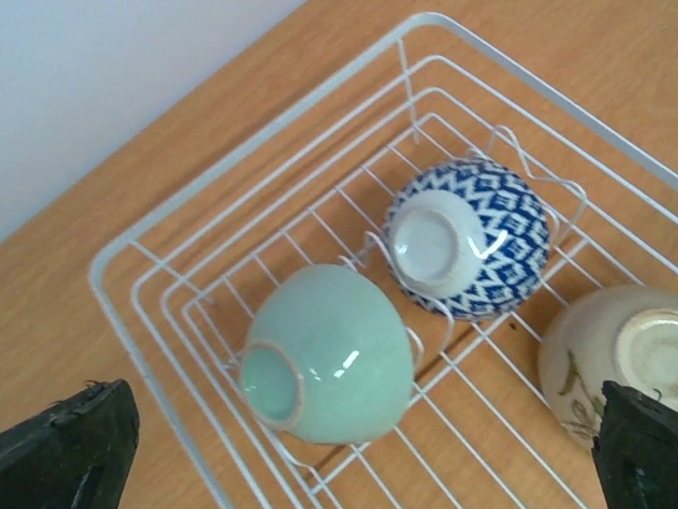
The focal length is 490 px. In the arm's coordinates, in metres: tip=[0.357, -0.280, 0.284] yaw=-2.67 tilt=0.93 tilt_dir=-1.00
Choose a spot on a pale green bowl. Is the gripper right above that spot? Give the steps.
Pale green bowl: at (328, 369)
Going straight down, the gripper lands at: (417, 465)
Offset right in the image ≈ -0.045 m
Offset up in the image ≈ 0.048 m
Image right, in the arm's axes = (cos(yaw), sin(yaw)) = (cos(-2.67), sin(-2.67)) = (-0.891, -0.454)
Image up, in the arm's axes = (-sin(yaw), cos(yaw)) = (0.454, -0.891)
Move = offset right × image right + offset up × image up = -0.045 × (-0.891, -0.454) + 0.048 × (0.454, -0.891) = (0.062, -0.022) m
New position = tip + move = (0.357, -0.280) + (0.062, -0.022) = (0.419, -0.302) m
Distance to move = √(0.062² + (-0.022)²) = 0.066 m
Lined up (within 0.02 m)? 0.066 ≥ 0.02, so no
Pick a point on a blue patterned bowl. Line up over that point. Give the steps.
Blue patterned bowl: at (466, 226)
Going straight down, the gripper lands at: (417, 465)
Offset right in the image ≈ 0.039 m
Offset up in the image ≈ 0.127 m
Image right, in the arm's axes = (cos(yaw), sin(yaw)) = (cos(-2.67), sin(-2.67)) = (-0.891, -0.454)
Image up, in the arm's axes = (-sin(yaw), cos(yaw)) = (0.454, -0.891)
Move = offset right × image right + offset up × image up = 0.039 × (-0.891, -0.454) + 0.127 × (0.454, -0.891) = (0.023, -0.131) m
New position = tip + move = (0.357, -0.280) + (0.023, -0.131) = (0.380, -0.411) m
Distance to move = √(0.023² + (-0.131)²) = 0.133 m
Lined up before moving (within 0.02 m)? 0.133 ≥ 0.02, so no
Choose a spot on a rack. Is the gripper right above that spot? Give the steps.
Rack: at (479, 462)
Going straight down, the gripper lands at: (417, 465)
Offset right in the image ≈ 0.043 m
Offset up in the image ≈ 0.002 m
Image right, in the arm's axes = (cos(yaw), sin(yaw)) = (cos(-2.67), sin(-2.67)) = (-0.891, -0.454)
Image up, in the arm's axes = (-sin(yaw), cos(yaw)) = (0.454, -0.891)
Move = offset right × image right + offset up × image up = 0.043 × (-0.891, -0.454) + 0.002 × (0.454, -0.891) = (-0.037, -0.021) m
New position = tip + move = (0.357, -0.280) + (-0.037, -0.021) = (0.320, -0.301) m
Distance to move = √((-0.037)² + (-0.021)²) = 0.043 m
Lined up (within 0.02 m)? 0.043 ≥ 0.02, so no
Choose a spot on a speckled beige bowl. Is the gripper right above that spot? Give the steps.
Speckled beige bowl: at (645, 338)
Going straight down, the gripper lands at: (417, 465)
Offset right in the image ≈ 0.136 m
Offset up in the image ≈ 0.063 m
Image right, in the arm's axes = (cos(yaw), sin(yaw)) = (cos(-2.67), sin(-2.67)) = (-0.891, -0.454)
Image up, in the arm's axes = (-sin(yaw), cos(yaw)) = (0.454, -0.891)
Move = offset right × image right + offset up × image up = 0.136 × (-0.891, -0.454) + 0.063 × (0.454, -0.891) = (-0.093, -0.118) m
New position = tip + move = (0.357, -0.280) + (-0.093, -0.118) = (0.264, -0.398) m
Distance to move = √((-0.093)² + (-0.118)²) = 0.150 m
Lined up (within 0.02 m)? 0.150 ≥ 0.02, so no
